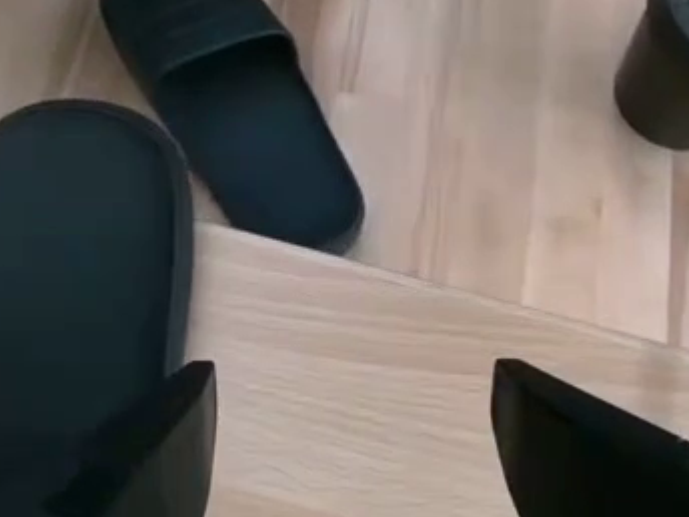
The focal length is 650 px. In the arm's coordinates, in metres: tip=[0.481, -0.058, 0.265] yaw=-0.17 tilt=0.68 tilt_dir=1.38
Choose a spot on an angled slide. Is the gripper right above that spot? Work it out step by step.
Angled slide: pixel (201, 37)
Where the gripper would land: (326, 441)
Offset right in the picture ≈ -0.065 m
Offset up in the picture ≈ 0.230 m
Picture right, in the arm's axes = (cos(yaw), sin(yaw)) = (cos(-0.17), sin(-0.17)) = (0.986, -0.169)
Picture up, in the arm's axes = (-sin(yaw), cos(yaw)) = (0.169, 0.986)
Move = offset right × picture right + offset up × picture up = -0.065 × (0.986, -0.169) + 0.230 × (0.169, 0.986) = (-0.025, 0.238) m
New position = tip + move = (0.481, -0.058) + (-0.025, 0.238) = (0.456, 0.180) m
Distance to move = √((-0.025)² + 0.238²) = 0.239 m
Lined up (within 0.02 m)? 0.239 ≥ 0.02, so no
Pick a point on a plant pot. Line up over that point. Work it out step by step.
Plant pot: pixel (685, 103)
Where the gripper would land: (326, 441)
Offset right in the picture ≈ 0.210 m
Offset up in the picture ≈ 0.192 m
Picture right, in the arm's axes = (cos(yaw), sin(yaw)) = (cos(-0.17), sin(-0.17)) = (0.986, -0.169)
Picture up, in the arm's axes = (-sin(yaw), cos(yaw)) = (0.169, 0.986)
Move = offset right × picture right + offset up × picture up = 0.210 × (0.986, -0.169) + 0.192 × (0.169, 0.986) = (0.240, 0.154) m
New position = tip + move = (0.481, -0.058) + (0.240, 0.154) = (0.721, 0.096) m
Distance to move = √(0.240² + 0.154²) = 0.285 m
Lined up to begin with (within 0.02 m)? 0.285 ≥ 0.02, so no
